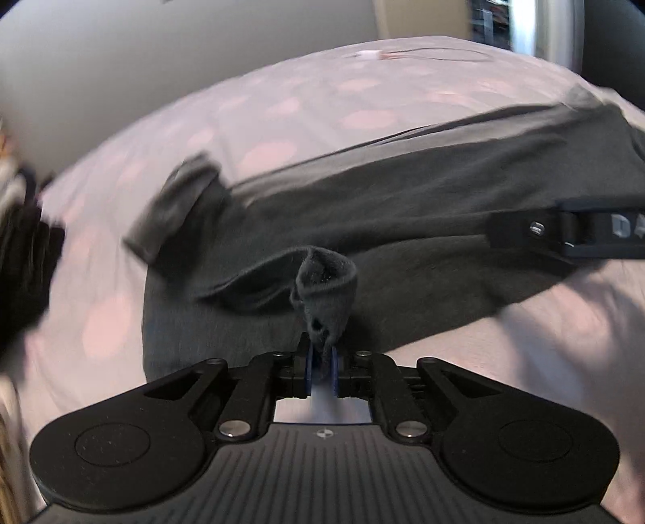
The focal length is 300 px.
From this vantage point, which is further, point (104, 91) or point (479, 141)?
point (104, 91)

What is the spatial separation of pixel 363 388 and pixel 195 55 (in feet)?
5.811

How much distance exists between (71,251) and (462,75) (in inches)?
30.53

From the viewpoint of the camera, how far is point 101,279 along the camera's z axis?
265 mm

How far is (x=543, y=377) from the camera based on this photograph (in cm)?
13.6

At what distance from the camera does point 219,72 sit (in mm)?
1316

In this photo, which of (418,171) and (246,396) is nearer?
(246,396)

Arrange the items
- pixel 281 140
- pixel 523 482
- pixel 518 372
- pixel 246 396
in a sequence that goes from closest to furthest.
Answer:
pixel 523 482 < pixel 246 396 < pixel 518 372 < pixel 281 140

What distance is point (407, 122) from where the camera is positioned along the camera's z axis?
1.159 ft

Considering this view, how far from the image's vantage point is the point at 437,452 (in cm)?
5.2

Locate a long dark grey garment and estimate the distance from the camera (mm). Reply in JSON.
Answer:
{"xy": [402, 193], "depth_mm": 246}

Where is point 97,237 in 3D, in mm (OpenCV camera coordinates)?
(-315, -44, 325)

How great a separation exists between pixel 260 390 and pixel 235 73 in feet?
5.788

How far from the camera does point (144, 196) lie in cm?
35.7

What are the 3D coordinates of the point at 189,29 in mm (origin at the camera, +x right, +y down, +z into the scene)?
(-717, -1273, 1079)

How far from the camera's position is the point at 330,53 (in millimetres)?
776

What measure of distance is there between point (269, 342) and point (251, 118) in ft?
1.390

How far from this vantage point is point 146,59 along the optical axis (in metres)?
1.089
